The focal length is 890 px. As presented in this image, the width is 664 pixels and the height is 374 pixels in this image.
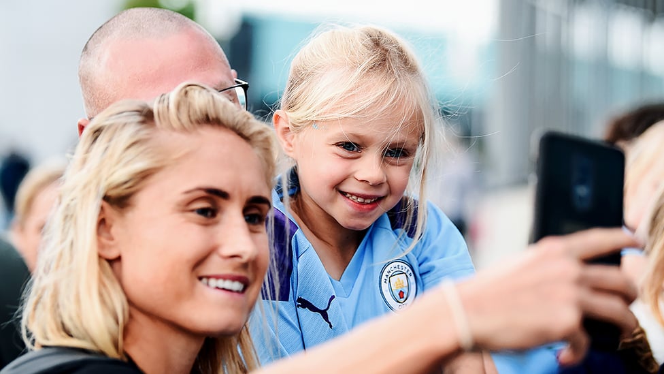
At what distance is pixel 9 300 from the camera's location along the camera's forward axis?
335cm

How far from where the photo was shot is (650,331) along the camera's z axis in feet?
9.55

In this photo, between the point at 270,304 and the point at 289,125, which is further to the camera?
the point at 289,125

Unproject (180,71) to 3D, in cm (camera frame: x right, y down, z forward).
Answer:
(-45, -35, 265)

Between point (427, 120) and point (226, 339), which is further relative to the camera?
point (427, 120)

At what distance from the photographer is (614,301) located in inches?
48.5

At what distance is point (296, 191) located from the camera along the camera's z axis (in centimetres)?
271

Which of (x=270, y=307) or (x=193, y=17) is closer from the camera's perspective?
(x=270, y=307)

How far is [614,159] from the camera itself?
1541 millimetres

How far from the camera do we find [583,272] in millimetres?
1209

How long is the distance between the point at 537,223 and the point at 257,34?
18.1 metres

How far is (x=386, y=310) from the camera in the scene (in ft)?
8.10

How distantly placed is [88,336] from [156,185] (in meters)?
0.30

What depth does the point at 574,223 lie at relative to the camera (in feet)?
4.50

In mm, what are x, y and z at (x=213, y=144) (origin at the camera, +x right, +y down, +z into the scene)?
(-235, -84, 1765)

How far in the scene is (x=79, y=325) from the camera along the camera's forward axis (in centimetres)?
166

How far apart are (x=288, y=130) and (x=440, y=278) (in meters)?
0.67

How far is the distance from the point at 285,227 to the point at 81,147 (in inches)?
27.4

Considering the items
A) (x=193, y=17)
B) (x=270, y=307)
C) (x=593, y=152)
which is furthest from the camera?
(x=193, y=17)

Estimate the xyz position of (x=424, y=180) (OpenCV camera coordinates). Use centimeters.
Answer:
(29, -2, 281)

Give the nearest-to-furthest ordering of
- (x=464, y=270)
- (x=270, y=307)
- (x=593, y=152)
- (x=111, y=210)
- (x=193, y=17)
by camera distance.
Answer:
(x=593, y=152), (x=111, y=210), (x=270, y=307), (x=464, y=270), (x=193, y=17)

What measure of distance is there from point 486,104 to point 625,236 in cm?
1070

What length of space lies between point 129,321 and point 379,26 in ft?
5.02
